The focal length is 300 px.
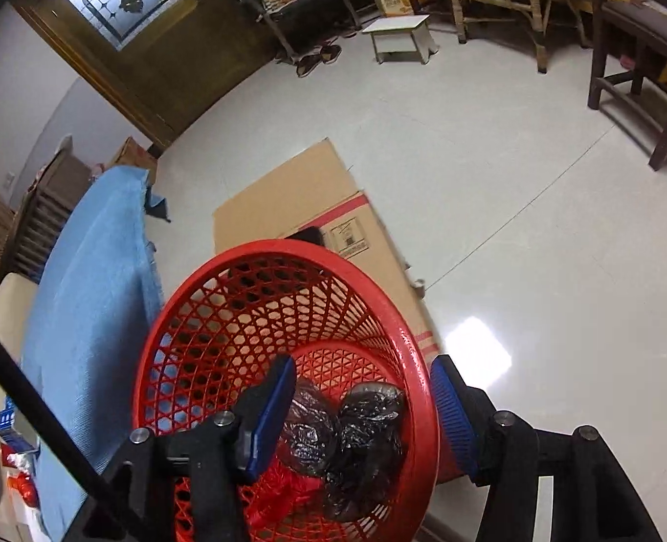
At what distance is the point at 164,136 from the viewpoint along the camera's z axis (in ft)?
6.93

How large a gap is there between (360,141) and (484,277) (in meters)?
0.70

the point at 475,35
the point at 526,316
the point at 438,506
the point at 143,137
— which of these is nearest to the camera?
the point at 438,506

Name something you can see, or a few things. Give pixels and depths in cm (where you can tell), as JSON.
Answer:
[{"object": "red bag", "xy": [282, 488]}, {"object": "flattened cardboard box", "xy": [306, 209], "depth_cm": 38.9}]

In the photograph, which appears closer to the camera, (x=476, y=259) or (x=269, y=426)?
(x=269, y=426)

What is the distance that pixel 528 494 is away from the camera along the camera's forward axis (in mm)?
40

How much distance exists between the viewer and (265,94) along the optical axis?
170.1 centimetres

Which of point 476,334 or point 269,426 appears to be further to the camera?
point 476,334

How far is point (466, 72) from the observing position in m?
1.00

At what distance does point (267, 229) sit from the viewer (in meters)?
0.40

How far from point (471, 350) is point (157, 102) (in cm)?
271.5

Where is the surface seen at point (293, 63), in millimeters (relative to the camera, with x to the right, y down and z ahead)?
(-316, -1475, 1766)

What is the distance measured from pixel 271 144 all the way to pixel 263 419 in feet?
4.80

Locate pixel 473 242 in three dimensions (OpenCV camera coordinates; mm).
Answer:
(358, -77, 715)

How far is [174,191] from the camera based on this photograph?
1675mm

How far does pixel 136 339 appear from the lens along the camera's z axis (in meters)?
0.24

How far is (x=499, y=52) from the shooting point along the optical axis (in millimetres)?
985

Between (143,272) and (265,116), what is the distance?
1569 millimetres
